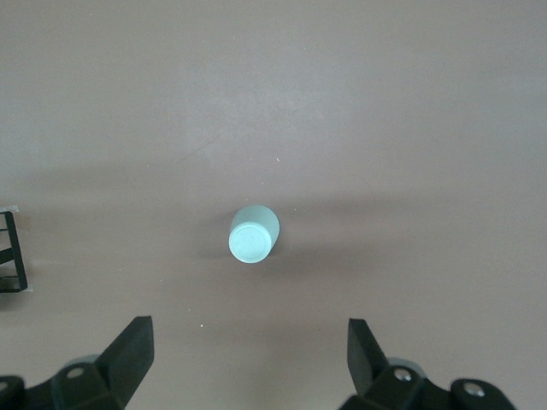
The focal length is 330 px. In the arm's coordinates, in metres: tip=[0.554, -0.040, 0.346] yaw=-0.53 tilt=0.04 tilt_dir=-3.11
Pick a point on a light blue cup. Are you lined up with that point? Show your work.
Light blue cup: at (255, 224)
Going straight down, the gripper lands at: (273, 216)
Offset right in the picture ≈ -0.022 m
Offset up in the picture ≈ 0.001 m
Picture right, in the arm's axes = (cos(yaw), sin(yaw)) = (cos(-0.53), sin(-0.53)) = (0.863, -0.506)
Picture up, in the arm's axes = (-sin(yaw), cos(yaw)) = (0.506, 0.863)
Move = offset right · picture right + offset up · picture up = -0.022 · (0.863, -0.506) + 0.001 · (0.506, 0.863) = (-0.018, 0.012) m
Goal = tip + move = (0.554, -0.040) + (-0.018, 0.012) = (0.536, -0.028) m
Length of the move = √((-0.018)² + 0.012²) = 0.022 m
Lined up (within 0.02 m)? 0.022 ≥ 0.02, so no
